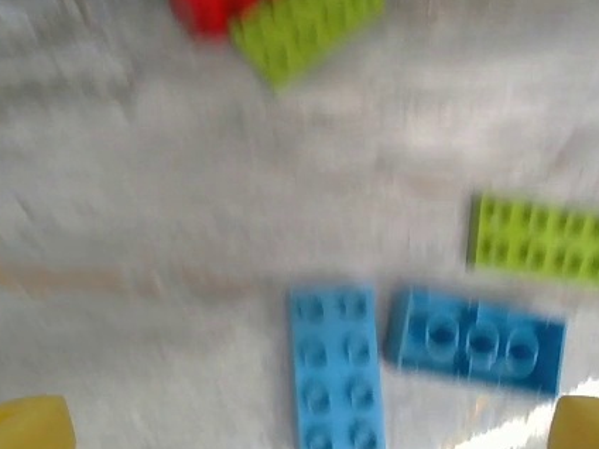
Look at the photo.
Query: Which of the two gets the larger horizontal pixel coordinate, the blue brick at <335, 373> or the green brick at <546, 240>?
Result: The green brick.
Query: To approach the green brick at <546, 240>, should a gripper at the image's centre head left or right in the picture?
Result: Right.
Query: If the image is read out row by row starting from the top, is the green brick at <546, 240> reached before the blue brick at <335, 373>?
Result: Yes.
